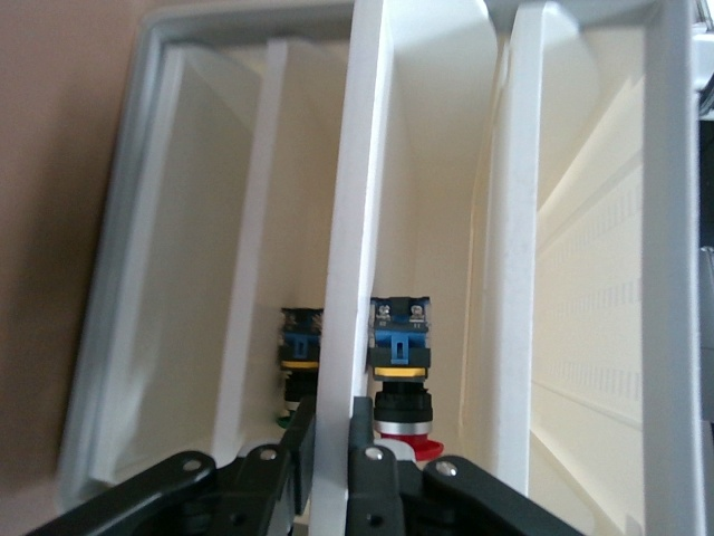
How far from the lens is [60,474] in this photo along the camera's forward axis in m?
0.223

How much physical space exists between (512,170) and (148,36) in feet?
0.727

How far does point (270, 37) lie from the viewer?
0.814ft

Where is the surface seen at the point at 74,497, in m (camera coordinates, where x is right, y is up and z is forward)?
(-0.146, -0.115, 0.219)

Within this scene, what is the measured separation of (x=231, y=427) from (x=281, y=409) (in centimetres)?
7.5

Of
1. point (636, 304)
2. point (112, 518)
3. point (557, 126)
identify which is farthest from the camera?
point (557, 126)

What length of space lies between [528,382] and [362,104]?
13.2 cm

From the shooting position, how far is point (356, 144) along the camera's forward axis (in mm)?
166

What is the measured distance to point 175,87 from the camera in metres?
0.253

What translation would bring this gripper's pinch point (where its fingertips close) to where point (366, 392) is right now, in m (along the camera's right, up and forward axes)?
(0.013, 0.010, 0.024)

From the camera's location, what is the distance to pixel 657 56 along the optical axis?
0.205m

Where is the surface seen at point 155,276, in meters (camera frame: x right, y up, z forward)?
(-0.119, -0.002, 0.251)

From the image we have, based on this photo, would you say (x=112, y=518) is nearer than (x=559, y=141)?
Yes

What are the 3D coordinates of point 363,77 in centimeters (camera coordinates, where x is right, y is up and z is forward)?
(0.1, 7.8, 17.2)

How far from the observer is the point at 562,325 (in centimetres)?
34.8

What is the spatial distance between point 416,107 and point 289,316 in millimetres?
167

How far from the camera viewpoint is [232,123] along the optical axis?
0.316 m

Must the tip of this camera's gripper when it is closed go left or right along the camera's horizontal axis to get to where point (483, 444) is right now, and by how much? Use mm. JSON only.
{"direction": "right", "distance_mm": 64}

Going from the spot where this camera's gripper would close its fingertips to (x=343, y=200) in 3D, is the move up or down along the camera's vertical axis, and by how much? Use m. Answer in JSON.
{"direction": "up", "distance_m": 0.089}

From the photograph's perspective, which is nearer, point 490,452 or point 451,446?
point 490,452

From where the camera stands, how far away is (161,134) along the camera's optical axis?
0.816ft

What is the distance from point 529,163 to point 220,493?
0.176 metres

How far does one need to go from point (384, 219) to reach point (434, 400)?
32.5cm

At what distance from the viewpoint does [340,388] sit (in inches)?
5.80

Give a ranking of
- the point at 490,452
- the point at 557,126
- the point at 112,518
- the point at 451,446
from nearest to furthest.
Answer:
the point at 112,518, the point at 490,452, the point at 557,126, the point at 451,446

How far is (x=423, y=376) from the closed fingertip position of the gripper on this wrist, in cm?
6.3
